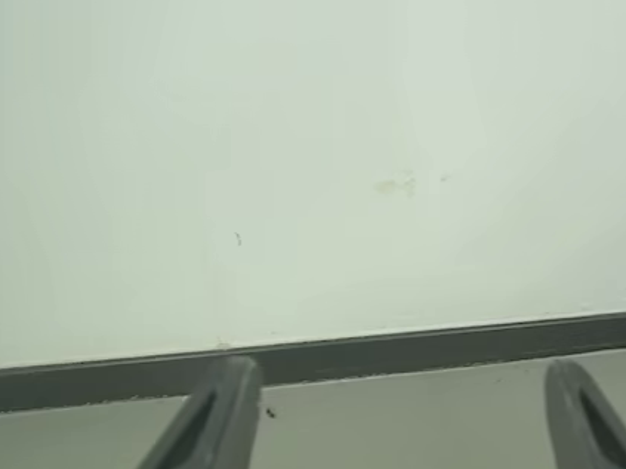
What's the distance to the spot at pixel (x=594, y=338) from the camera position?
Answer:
roughly 27.6 in
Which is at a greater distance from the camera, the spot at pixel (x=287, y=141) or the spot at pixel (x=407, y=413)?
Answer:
the spot at pixel (x=407, y=413)
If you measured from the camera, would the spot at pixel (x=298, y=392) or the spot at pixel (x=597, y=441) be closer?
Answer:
the spot at pixel (x=597, y=441)
